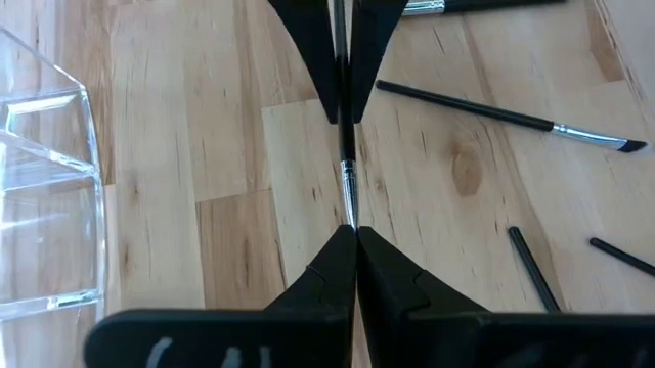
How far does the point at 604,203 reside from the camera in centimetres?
18.2

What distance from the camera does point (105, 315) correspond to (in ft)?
0.561

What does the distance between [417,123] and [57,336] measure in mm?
224

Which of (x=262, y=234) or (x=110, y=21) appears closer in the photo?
(x=262, y=234)

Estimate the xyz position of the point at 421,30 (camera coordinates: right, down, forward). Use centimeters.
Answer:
(5.7, -9.8, 20.6)

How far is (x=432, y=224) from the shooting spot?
0.181 metres

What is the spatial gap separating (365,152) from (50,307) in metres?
0.187

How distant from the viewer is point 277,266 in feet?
0.578

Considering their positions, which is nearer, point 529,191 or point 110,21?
point 529,191

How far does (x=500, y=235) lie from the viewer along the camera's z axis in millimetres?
179

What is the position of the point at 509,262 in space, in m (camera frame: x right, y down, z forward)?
(0.096, 0.040, 0.176)

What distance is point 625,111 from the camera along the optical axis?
194 millimetres

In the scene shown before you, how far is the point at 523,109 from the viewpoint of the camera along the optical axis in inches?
7.64

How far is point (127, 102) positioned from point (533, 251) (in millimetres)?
247

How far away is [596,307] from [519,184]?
2.88 inches

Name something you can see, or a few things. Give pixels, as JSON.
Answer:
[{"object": "silvery ferrule", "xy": [348, 189]}]

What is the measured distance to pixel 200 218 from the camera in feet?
0.597

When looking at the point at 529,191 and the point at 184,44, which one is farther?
the point at 184,44
